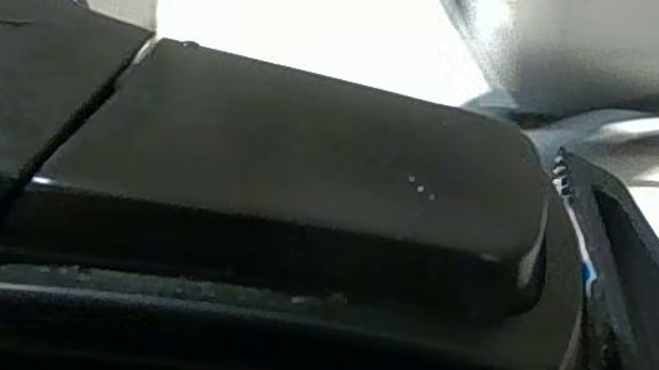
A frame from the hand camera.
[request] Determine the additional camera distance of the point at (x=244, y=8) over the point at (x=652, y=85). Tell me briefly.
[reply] Estimated 22.6 cm.
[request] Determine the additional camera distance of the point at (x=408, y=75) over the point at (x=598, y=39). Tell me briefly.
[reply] Estimated 13.8 cm.
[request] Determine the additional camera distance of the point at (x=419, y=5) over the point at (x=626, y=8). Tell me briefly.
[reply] Estimated 23.8 cm.
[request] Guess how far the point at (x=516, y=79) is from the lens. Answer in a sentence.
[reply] I'd say 52.7 cm.
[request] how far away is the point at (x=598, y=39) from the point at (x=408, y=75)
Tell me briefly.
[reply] Roughly 17.7 cm.
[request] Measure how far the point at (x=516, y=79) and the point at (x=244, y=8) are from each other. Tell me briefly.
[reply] Somewhere around 33.6 cm.
